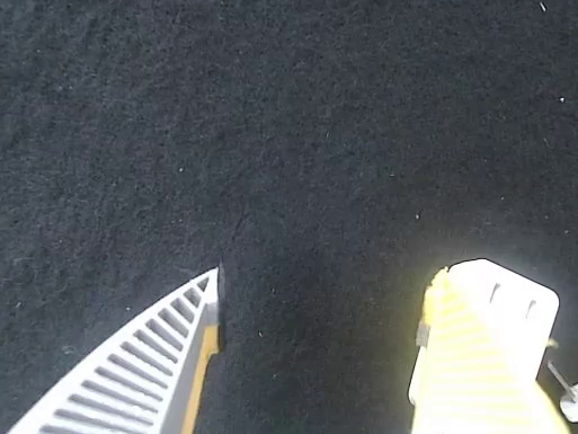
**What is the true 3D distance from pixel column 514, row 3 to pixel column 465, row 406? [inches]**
I'd say 6.9 in.

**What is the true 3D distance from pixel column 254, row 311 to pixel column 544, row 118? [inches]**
I'd say 5.1 in.

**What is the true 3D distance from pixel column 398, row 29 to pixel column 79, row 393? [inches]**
I'd say 6.6 in.

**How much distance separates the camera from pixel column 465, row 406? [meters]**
Somewhere near 0.091 m.

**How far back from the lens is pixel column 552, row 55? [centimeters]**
I'd say 20.3 cm.

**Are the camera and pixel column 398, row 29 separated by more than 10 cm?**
Yes

